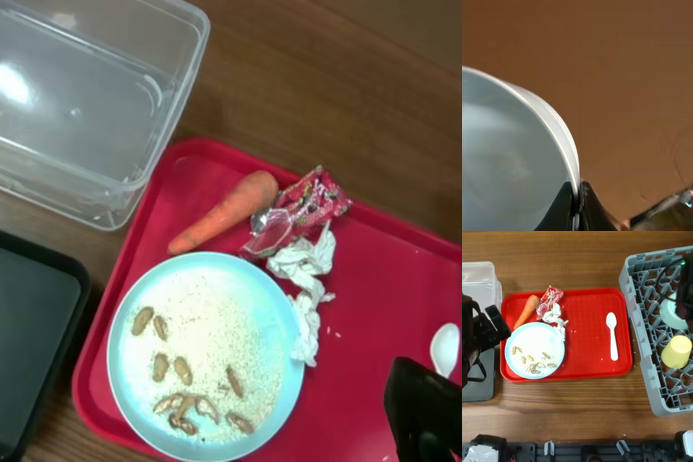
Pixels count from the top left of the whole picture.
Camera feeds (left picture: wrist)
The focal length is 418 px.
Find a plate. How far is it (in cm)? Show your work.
Pixel: (205, 353)
Endpoints: (107, 356), (297, 356)
Span in pixels = 297 − 107 = 190 px
Real span ≈ 17.7 cm
Depth = focal length × real span ÷ span in pixels = 418 × 17.7 ÷ 190 = 38.9 cm
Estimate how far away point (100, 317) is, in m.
0.37
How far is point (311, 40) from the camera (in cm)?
52.0
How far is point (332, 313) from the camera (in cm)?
43.2
